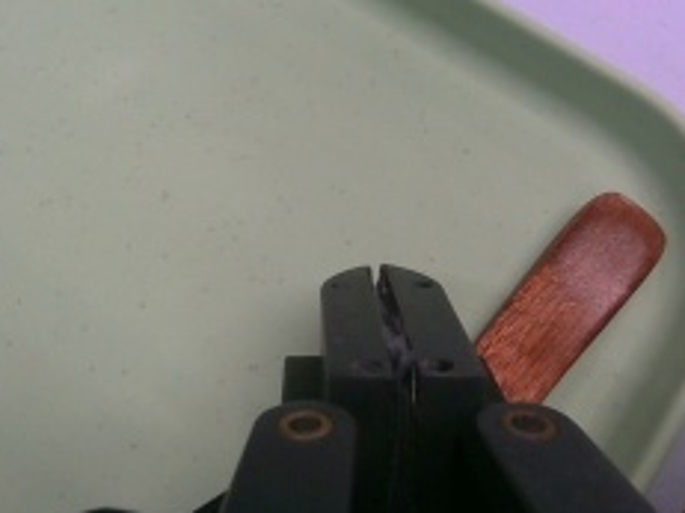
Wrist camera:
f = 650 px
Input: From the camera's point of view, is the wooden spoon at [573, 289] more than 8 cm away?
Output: yep
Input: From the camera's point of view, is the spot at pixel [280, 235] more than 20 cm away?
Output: nope
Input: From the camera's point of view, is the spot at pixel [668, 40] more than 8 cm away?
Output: yep
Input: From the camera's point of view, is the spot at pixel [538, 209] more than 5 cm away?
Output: yep
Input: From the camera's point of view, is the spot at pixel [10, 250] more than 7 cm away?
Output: yep
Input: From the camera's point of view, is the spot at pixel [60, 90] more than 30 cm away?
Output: nope
